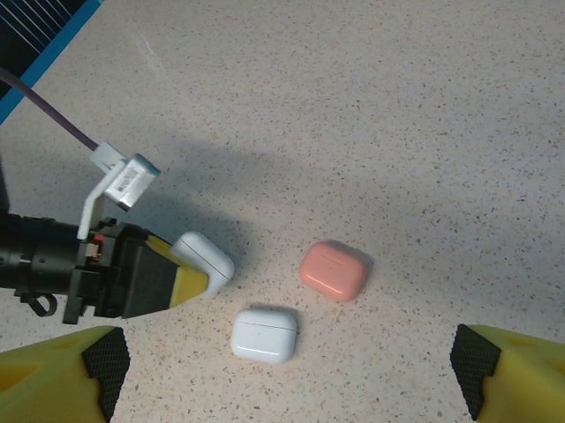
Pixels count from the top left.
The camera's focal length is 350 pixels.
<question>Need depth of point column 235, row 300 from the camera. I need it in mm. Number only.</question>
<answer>348</answer>
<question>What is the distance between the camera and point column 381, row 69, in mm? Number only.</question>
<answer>435</answer>
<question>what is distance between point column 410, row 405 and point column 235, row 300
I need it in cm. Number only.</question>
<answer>18.0</answer>
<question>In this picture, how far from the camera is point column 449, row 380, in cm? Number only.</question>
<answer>27.2</answer>
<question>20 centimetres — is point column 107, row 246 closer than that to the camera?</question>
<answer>no</answer>
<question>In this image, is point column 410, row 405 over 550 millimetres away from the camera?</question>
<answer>no</answer>
